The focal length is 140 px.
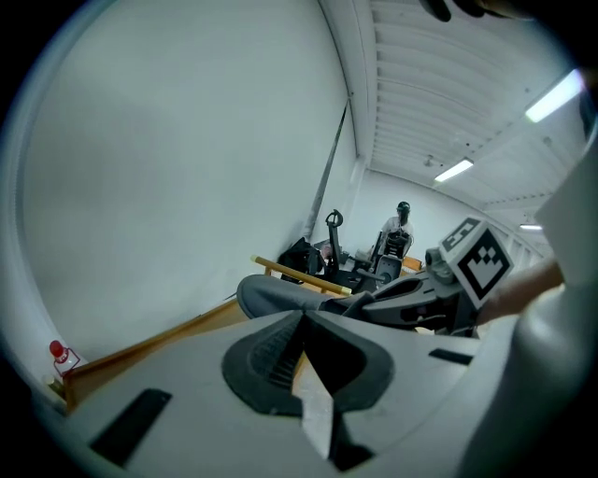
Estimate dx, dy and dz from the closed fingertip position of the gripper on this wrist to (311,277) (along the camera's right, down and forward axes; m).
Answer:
(0.027, 0.081, 0.364)

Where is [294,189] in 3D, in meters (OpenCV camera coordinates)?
(-0.048, -0.362, 1.004)

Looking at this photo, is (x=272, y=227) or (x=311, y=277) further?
(x=272, y=227)

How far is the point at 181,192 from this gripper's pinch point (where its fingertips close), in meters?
0.46

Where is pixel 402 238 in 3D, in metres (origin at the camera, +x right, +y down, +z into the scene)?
(1.298, -0.005, 1.587)

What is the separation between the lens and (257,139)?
1.715 ft

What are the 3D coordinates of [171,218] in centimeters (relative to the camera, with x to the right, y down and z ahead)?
(-37.7, -5.8, 32.1)

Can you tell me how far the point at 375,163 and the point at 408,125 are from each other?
1.96 metres

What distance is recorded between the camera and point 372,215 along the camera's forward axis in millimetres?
3697

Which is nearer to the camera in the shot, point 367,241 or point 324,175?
point 324,175

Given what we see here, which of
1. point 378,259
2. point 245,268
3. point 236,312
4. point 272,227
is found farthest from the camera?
point 378,259

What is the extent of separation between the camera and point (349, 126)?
1.71m

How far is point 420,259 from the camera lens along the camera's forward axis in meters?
3.25

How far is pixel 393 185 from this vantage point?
11.426ft

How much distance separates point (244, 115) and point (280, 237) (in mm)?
796

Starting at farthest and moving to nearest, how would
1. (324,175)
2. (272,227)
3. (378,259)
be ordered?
(378,259) > (324,175) > (272,227)

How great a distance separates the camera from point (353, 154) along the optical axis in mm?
2525

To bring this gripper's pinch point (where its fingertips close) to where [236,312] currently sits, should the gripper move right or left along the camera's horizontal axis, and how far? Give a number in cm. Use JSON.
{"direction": "left", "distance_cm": 21.4}

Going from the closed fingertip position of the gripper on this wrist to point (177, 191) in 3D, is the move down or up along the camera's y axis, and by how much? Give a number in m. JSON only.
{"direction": "up", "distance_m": 0.190}

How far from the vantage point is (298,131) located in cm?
76.6

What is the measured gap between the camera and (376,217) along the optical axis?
3.67 metres

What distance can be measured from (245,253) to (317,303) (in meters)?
0.62

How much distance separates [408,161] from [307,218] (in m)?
3.31

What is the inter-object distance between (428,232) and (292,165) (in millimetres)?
4312

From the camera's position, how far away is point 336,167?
1.77 meters

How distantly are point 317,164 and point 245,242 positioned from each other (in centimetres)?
97.1

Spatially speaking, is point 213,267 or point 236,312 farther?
point 213,267
